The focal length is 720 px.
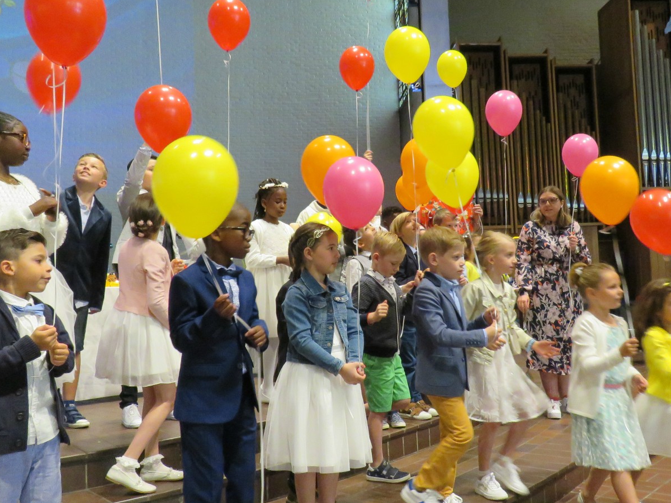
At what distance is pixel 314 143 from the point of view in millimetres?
4284

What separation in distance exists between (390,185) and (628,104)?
3311 millimetres

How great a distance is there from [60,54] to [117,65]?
6519 millimetres

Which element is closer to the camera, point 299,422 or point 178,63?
point 299,422

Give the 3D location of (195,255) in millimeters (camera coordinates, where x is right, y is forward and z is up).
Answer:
(-708, 3700, -20)

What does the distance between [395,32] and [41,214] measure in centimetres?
265

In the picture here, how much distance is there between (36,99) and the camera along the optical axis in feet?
15.3

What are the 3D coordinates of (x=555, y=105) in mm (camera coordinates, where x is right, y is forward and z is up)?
(2866, 9307, 1897)

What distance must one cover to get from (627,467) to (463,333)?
919 millimetres

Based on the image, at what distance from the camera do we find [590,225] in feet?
28.7

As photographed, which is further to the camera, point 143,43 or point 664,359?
point 143,43

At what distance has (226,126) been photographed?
9.99 metres

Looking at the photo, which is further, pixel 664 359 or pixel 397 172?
pixel 397 172

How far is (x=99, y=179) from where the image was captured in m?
3.55

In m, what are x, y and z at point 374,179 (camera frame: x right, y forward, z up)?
(0.17, 3.11, 0.31)

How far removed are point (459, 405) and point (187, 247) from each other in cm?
197

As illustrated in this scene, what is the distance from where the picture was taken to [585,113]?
9.51m

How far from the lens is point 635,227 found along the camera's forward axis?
3.93 m

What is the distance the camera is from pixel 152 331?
327cm

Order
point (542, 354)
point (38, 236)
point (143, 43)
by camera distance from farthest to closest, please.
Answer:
point (143, 43), point (542, 354), point (38, 236)

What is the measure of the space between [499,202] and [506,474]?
5826 millimetres

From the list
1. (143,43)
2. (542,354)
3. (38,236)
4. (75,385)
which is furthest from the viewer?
(143,43)

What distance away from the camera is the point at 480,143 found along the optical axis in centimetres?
902
